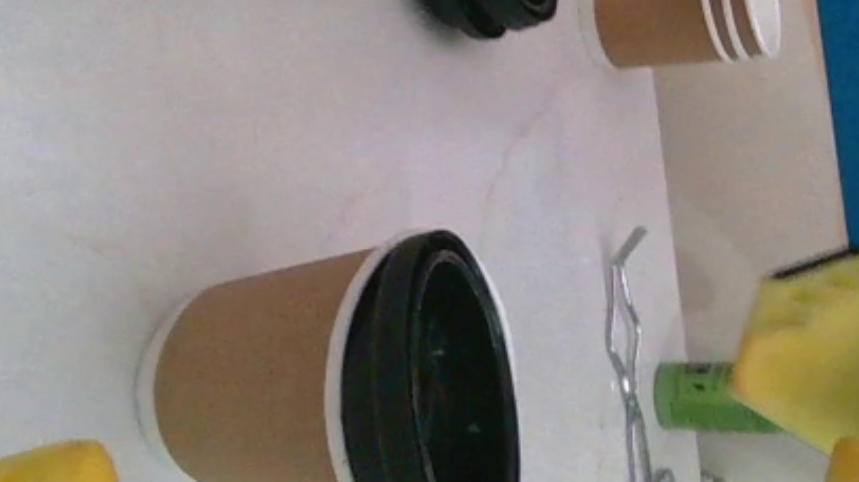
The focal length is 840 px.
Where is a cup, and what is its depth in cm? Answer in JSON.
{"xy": [335, 390], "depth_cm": 19.5}
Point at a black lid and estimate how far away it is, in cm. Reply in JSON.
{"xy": [400, 354], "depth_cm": 19.0}
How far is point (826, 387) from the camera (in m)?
0.192
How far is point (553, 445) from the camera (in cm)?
47.4
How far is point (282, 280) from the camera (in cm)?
23.3
